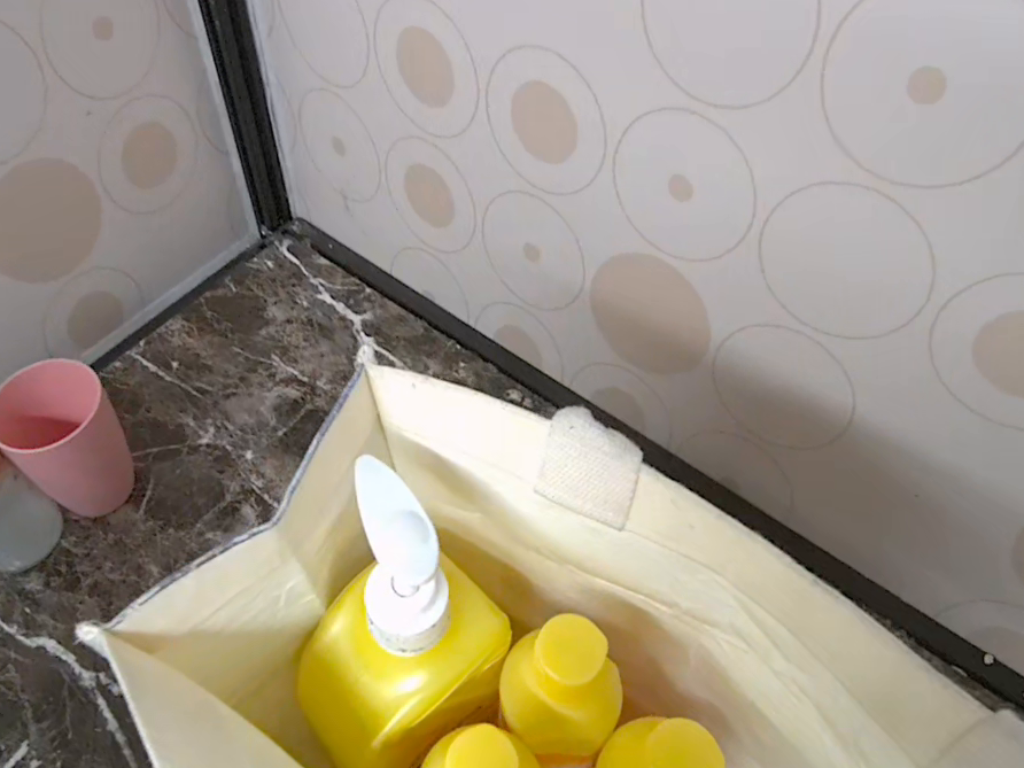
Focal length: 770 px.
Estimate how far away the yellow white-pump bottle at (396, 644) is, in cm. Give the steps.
Physical size ≈ 8.0 cm
Endpoints: (320, 622), (499, 674)
Size in pixels = √((499 - 320)² + (674 - 622)²) = 186 px
Depth = focal length × physical size / size in pixels = 770 × 8.0 / 186 = 33.1 cm
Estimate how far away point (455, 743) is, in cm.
28.2
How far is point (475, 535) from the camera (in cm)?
35.8
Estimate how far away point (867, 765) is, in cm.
27.1
